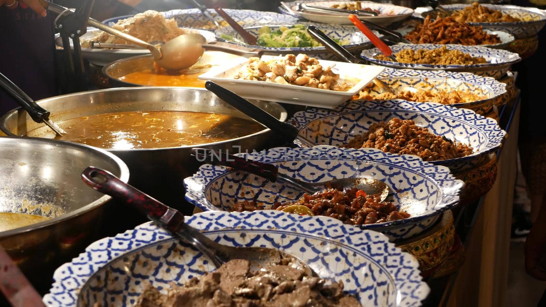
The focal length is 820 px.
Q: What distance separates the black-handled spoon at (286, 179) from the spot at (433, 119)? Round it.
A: Around 0.4 m, point to point.
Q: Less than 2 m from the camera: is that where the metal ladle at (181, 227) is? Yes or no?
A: Yes
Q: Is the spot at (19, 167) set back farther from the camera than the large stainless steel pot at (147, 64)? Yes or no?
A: No
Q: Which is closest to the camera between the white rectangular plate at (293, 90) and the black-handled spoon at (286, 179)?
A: Looks like the black-handled spoon.
